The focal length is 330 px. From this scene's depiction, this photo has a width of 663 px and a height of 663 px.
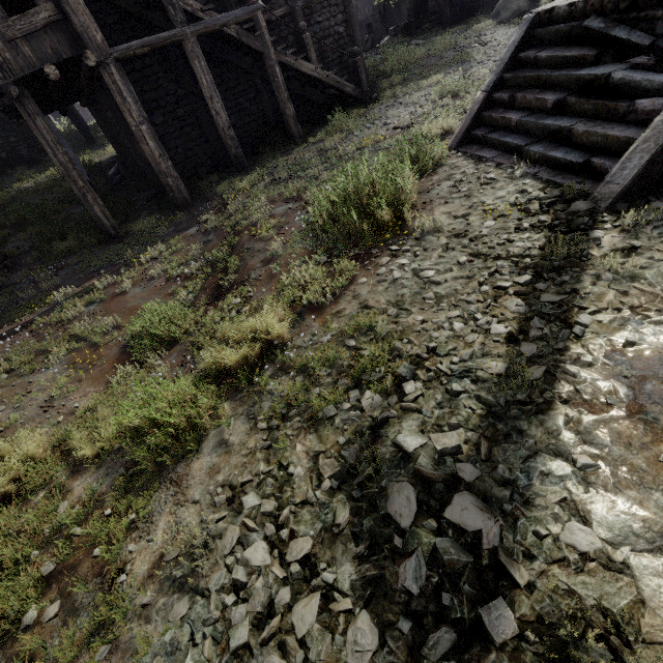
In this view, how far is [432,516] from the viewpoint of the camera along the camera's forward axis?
204 cm

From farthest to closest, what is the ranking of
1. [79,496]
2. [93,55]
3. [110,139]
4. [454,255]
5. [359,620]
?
[110,139] > [93,55] > [454,255] > [79,496] > [359,620]

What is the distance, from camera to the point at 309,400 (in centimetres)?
303

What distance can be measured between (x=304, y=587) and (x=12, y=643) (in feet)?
7.06

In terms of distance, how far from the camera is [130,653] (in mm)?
2012

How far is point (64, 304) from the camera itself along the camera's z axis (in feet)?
24.6

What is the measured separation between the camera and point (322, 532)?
7.11ft

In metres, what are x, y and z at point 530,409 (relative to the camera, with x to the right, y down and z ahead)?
(1.40, 0.55, 2.33)

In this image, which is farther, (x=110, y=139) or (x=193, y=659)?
(x=110, y=139)

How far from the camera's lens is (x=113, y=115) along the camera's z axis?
426 inches

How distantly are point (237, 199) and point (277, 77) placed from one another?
502cm

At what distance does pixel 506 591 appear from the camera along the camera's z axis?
169 centimetres

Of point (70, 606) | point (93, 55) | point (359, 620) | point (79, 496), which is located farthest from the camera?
point (93, 55)

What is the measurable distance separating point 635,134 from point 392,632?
5.31 metres

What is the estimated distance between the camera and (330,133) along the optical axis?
1152 centimetres

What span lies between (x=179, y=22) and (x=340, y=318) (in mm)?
10834

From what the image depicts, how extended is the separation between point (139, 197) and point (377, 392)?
1392 centimetres

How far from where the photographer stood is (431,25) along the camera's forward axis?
2525 centimetres

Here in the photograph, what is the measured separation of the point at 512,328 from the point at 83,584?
12.8 ft

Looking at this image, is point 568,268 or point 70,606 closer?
point 70,606

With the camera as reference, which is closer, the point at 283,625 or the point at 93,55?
the point at 283,625

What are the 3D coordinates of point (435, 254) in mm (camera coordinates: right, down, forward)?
(1293, -959, 4117)

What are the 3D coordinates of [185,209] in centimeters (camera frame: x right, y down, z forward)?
(-470, -393, 1071)
